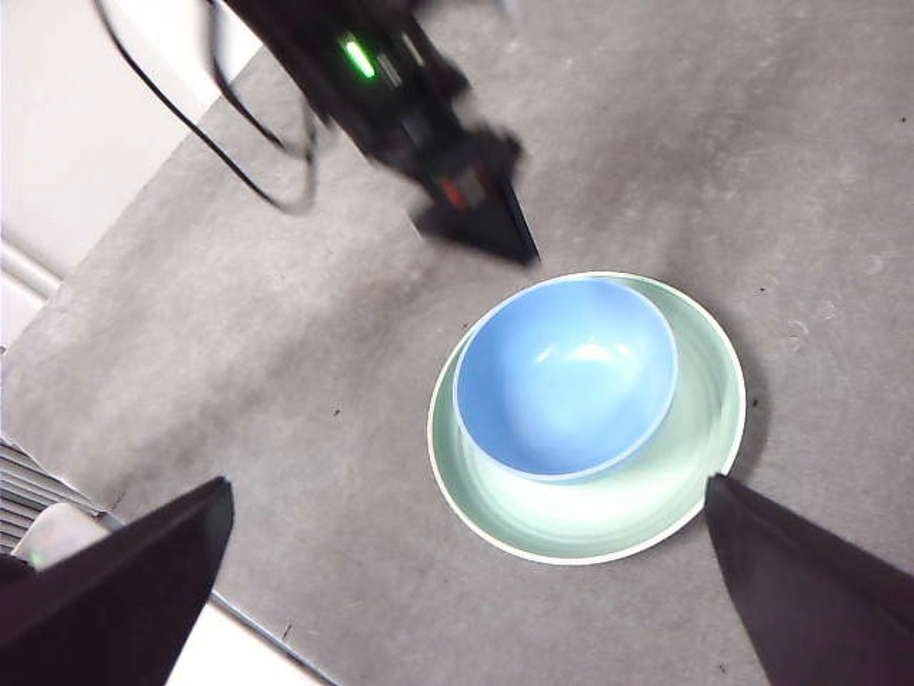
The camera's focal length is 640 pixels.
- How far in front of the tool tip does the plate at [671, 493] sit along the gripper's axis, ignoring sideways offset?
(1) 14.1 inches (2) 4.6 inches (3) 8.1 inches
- 3
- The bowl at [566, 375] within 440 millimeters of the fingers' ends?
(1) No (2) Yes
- 2
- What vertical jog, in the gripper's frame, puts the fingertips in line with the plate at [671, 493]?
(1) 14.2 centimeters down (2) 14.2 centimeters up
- 1
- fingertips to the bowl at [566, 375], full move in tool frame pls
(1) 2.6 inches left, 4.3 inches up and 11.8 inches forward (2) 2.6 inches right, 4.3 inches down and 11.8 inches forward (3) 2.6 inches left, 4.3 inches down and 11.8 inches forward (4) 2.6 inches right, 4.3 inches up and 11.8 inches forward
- 2
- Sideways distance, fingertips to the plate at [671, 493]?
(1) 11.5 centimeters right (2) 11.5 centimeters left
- 1
